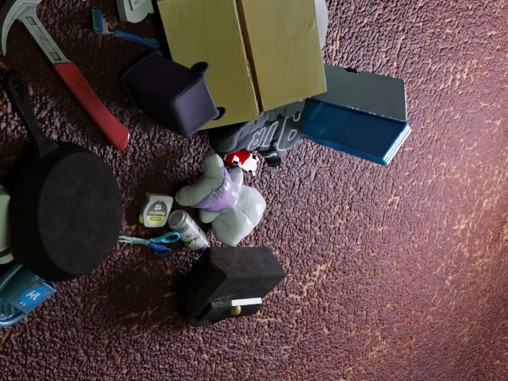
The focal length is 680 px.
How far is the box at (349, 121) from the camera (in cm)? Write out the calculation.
Edge pixels: (308, 99), (410, 131)
Real size across the line of sight ≈ 21.1 cm
Size in pixels = sqrt((410 - 308)^2 + (131 - 99)^2) = 107 px
Depth = focal length * real size / size in pixels = 680 * 21.1 / 107 = 134.1 cm
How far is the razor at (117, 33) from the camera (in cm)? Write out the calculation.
Edge pixels: (91, 13), (158, 48)
Real size across the line of sight ≈ 12.1 cm
Size in pixels = sqrt((158 - 91)^2 + (48 - 13)^2) = 76 px
Depth = focal length * real size / size in pixels = 680 * 12.1 / 76 = 108.3 cm
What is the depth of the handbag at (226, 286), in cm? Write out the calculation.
Edge pixels: (184, 279), (283, 279)
Real size across the line of sight ≈ 20.4 cm
Size in pixels = 283 - 184 = 99 px
Depth = focal length * real size / size in pixels = 680 * 20.4 / 99 = 140.1 cm
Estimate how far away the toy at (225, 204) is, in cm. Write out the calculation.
Edge pixels: (201, 164), (260, 220)
Real size across the line of sight ≈ 15.9 cm
Size in pixels = sqrt((260 - 201)^2 + (220 - 164)^2) = 81 px
Depth = focal length * real size / size in pixels = 680 * 15.9 / 81 = 133.5 cm
